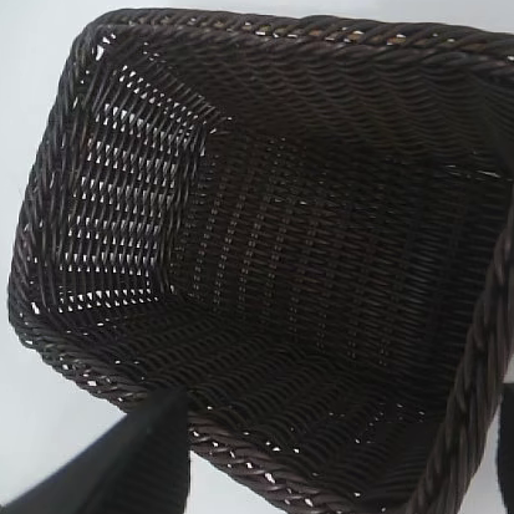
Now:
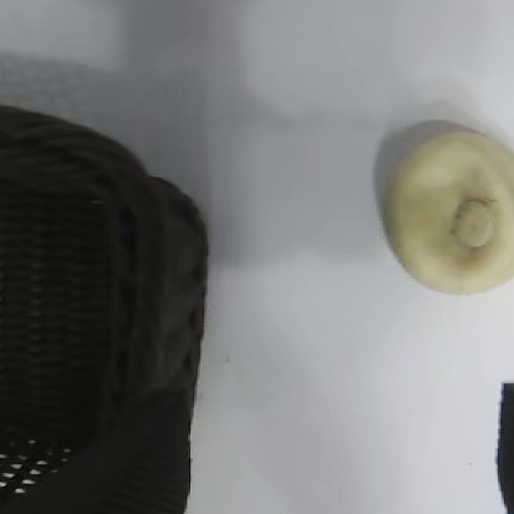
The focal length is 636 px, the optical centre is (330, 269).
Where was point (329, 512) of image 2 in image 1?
out of view
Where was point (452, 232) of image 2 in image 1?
out of view
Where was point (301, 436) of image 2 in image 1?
out of view
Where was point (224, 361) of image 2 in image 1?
out of view
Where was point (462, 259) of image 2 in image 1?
out of view
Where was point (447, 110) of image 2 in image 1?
out of view
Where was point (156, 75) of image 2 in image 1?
out of view
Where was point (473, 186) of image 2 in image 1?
out of view
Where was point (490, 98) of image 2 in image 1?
out of view
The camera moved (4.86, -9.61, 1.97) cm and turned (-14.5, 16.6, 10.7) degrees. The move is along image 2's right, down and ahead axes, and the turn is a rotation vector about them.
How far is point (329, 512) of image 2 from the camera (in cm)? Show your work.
In image 1: out of view, so can't triangulate
Depth by eye ≈ 27.6 cm
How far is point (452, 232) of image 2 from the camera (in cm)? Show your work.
In image 1: out of view, so can't triangulate
Depth by eye ≈ 23.6 cm
